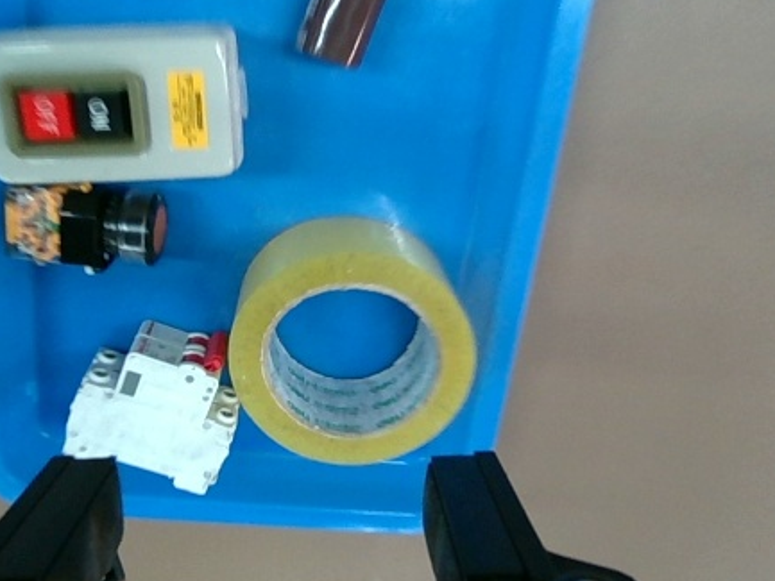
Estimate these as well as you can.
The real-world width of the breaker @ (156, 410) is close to 7.5cm.
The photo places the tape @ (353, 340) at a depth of 36.0cm.
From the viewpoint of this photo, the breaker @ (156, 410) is 33.1cm away.
